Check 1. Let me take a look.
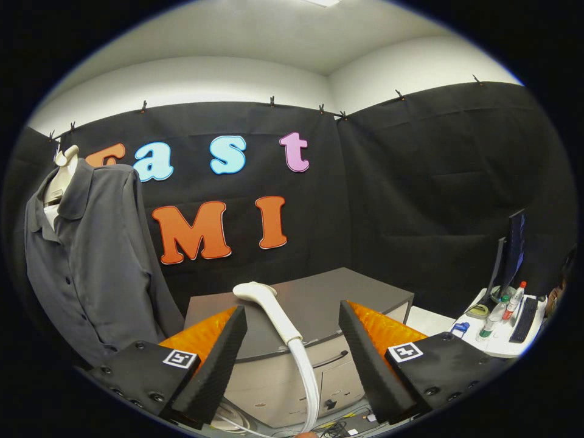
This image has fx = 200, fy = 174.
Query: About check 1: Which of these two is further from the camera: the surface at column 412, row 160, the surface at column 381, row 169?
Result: The surface at column 381, row 169.
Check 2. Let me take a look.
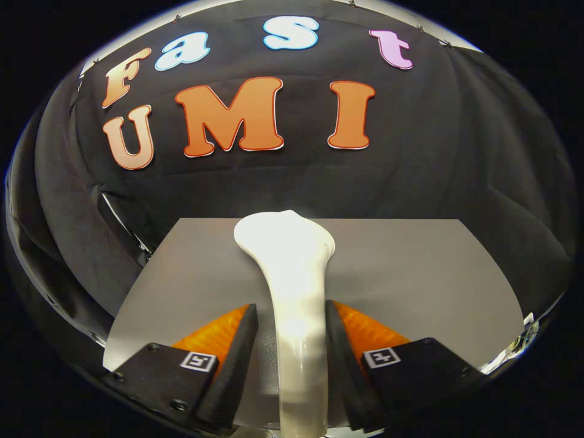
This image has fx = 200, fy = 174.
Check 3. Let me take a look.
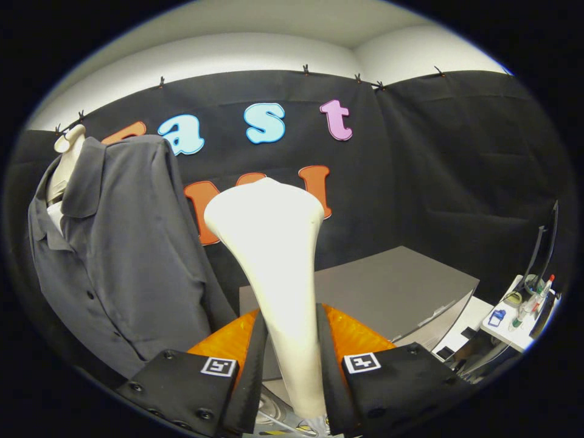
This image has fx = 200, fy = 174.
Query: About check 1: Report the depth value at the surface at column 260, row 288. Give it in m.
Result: ~0.452 m.
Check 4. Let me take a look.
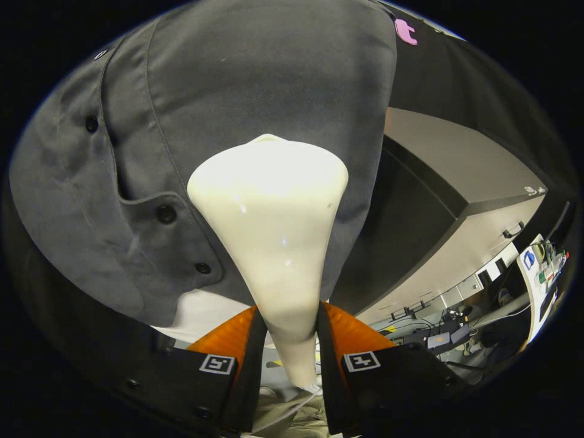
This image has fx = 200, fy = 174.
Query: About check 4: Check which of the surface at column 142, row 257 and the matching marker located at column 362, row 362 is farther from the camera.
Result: The surface at column 142, row 257.
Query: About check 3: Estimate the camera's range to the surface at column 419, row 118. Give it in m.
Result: ~0.841 m.
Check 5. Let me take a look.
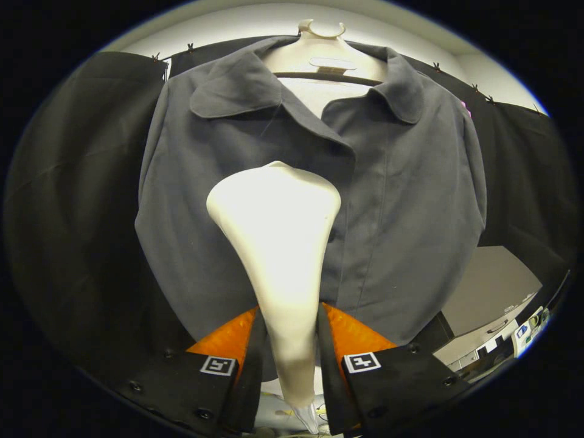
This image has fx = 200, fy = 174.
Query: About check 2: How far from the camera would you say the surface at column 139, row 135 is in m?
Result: ~0.560 m.
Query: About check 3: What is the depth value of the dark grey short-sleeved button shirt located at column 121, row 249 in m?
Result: ~0.201 m.
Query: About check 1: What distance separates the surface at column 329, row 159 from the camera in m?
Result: ~1.279 m.
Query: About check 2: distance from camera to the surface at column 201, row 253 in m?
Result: ~0.224 m.
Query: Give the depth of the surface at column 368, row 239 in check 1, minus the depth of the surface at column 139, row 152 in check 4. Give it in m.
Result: 1.103 m.
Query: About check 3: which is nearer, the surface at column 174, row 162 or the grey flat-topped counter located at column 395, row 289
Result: The surface at column 174, row 162.
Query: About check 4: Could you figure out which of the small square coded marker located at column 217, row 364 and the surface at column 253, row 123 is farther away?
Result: The surface at column 253, row 123.
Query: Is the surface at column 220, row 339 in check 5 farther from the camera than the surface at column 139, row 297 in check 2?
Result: Nope.
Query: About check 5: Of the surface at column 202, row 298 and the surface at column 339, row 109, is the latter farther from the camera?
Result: Nope.
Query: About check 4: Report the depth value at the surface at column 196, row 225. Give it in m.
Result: ~0.142 m.
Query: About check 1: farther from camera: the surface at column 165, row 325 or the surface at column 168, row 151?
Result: The surface at column 168, row 151.
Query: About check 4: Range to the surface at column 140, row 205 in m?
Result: ~0.116 m.
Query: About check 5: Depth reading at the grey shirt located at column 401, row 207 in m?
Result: ~0.182 m.
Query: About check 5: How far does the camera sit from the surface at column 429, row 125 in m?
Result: ~0.152 m.
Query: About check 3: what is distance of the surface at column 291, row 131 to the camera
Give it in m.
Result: ~0.909 m.
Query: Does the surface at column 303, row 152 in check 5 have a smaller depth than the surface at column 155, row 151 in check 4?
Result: Nope.
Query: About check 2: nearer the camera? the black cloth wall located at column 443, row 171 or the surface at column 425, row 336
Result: The surface at column 425, row 336.
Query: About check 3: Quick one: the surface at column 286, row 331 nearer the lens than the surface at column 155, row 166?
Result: Yep.
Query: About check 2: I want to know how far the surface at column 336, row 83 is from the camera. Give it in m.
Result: ~0.545 m.
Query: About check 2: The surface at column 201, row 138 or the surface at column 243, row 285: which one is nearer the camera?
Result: The surface at column 243, row 285.
